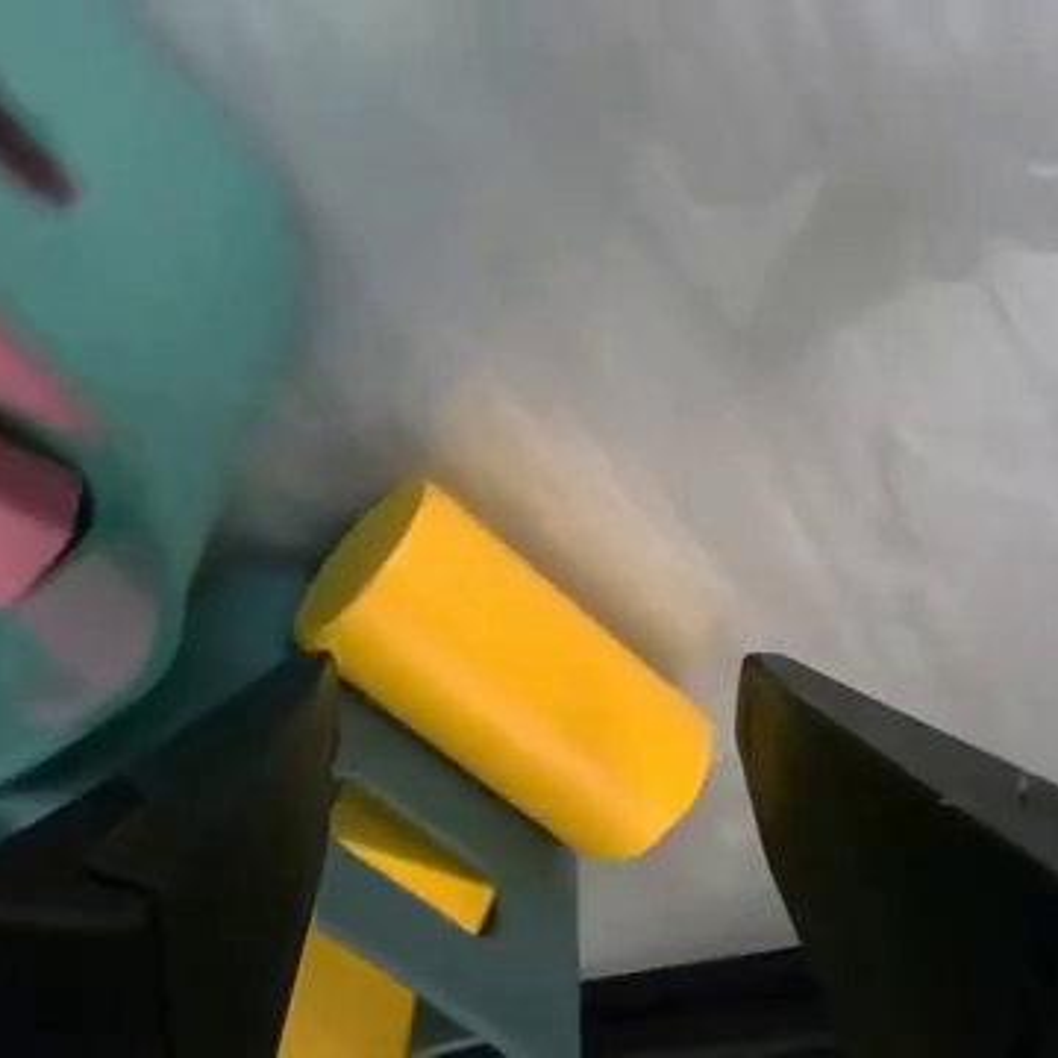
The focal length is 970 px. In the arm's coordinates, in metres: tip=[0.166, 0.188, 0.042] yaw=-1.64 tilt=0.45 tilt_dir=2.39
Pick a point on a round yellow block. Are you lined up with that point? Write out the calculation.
Round yellow block: pixel (454, 633)
Going straight down, the gripper lands at: (627, 448)
Gap right in the image: about -0.016 m
Gap up in the image: about -0.009 m
Image right, in the arm's axes = (cos(yaw), sin(yaw)) = (cos(-1.64), sin(-1.64)) = (-0.069, -0.998)
Image up, in the arm's axes = (-sin(yaw), cos(yaw)) = (0.998, -0.069)
Move = gap right * image right + gap up * image up = -0.016 * (-0.069, -0.998) + (-0.009) * (0.998, -0.069) = (-0.008, 0.017) m
Goal = tip + move = (0.166, 0.188) + (-0.008, 0.017) = (0.158, 0.205) m
Length of the move = sqrt((-0.008)^2 + 0.017^2) = 0.019 m
Lined up (within 0.02 m)? 0.019 < 0.02, so yes
